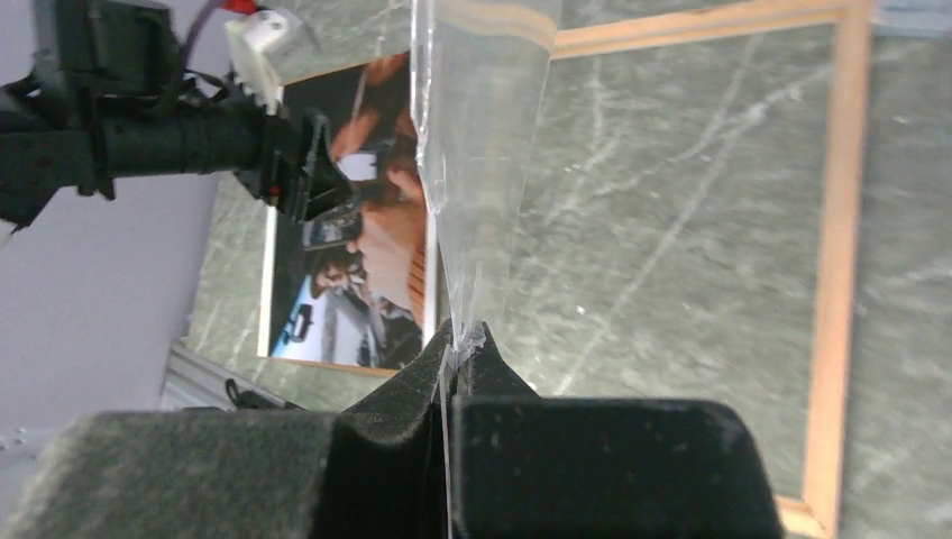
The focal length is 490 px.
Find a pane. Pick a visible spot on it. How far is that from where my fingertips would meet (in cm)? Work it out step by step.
Where the fingertips would meet: at (465, 328), depth ≈ 14.9 cm
Pane: at (666, 261), depth ≈ 45.3 cm
Ahead = object depth - fingertip depth = 45.3 - 14.9 = 30.4 cm
Right of the fingertips ≈ 17.5 cm
Down from the fingertips ≈ -2.5 cm
Distance = √(ahead² + right² + down²) = √(30.4² + 17.5² + (-2.5)²) = 35.2 cm
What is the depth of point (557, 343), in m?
0.496
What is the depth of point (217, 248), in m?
0.765
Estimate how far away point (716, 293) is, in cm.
43.2
